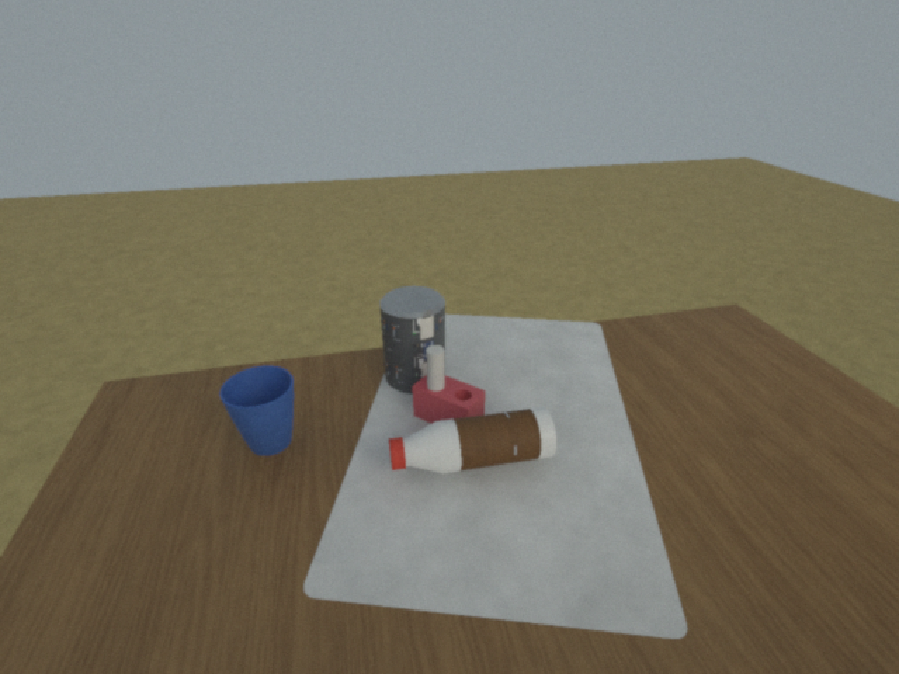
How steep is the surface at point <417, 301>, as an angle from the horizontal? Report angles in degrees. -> ~0 degrees.
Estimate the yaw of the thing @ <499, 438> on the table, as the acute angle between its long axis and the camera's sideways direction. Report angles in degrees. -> ~12 degrees.
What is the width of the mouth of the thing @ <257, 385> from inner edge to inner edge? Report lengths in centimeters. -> ~6 centimeters.
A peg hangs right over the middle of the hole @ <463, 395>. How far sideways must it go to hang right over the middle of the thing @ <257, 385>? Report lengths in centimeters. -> ~20 centimeters.
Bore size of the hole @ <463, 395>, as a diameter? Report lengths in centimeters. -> ~2 centimeters.
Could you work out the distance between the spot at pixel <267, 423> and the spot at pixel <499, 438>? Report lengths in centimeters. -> ~22 centimeters.
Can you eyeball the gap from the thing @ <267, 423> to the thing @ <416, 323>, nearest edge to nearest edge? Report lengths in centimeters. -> ~11 centimeters.
